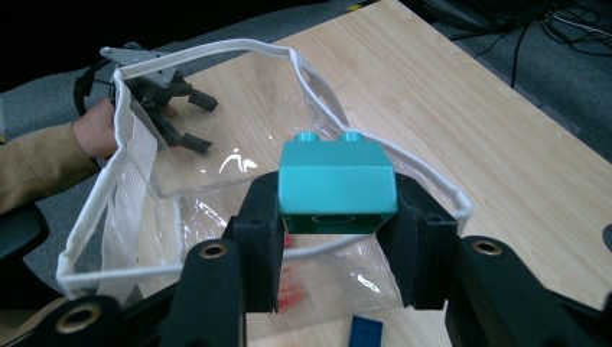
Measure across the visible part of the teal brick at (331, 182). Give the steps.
Real span ≈ 3.3 cm
Endpoints: (279, 182), (394, 182)
Span in pixels = 394 - 279 = 115 px
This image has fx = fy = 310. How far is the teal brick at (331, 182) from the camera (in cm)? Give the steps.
Depth = focal length · real span / span in pixels = 310 · 3.3 / 115 = 8.9 cm
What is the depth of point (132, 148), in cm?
27.7
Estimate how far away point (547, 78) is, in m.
1.365
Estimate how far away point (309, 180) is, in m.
0.090
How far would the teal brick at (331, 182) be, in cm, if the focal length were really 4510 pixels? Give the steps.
Depth = focal length · real span / span in pixels = 4510 · 3.3 / 115 = 129.4 cm
